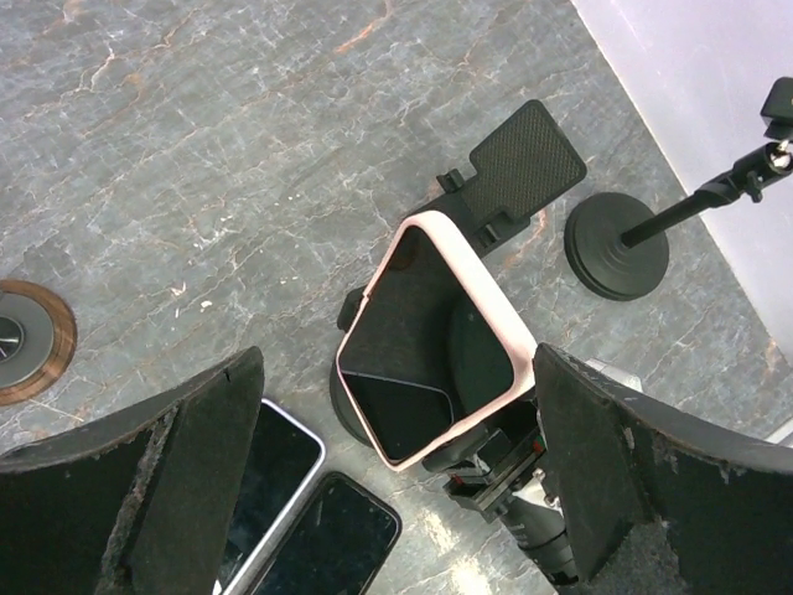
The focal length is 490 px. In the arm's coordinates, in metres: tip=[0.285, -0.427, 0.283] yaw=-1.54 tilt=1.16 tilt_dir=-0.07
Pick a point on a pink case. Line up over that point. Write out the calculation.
Pink case: at (434, 335)
Spot straight below the gripper: (346, 396)
Gap right in the image ≈ 0.023 m
Gap up in the image ≈ 0.016 m
Image right, in the arm's axes = (cos(yaw), sin(yaw)) = (cos(-1.54), sin(-1.54)) = (0.031, -1.000)
Image up, in the arm's axes = (-sin(yaw), cos(yaw)) = (1.000, 0.031)
Move = gap right × image right + gap up × image up = 0.023 × (0.031, -1.000) + 0.016 × (1.000, 0.031) = (0.017, -0.023) m
New position = tip + move = (0.285, -0.427) + (0.017, -0.023) = (0.302, -0.450) m
Distance to move = √(0.017² + (-0.023)²) = 0.029 m
Lined up to begin with (within 0.02 m)? 0.029 ≥ 0.02, so no
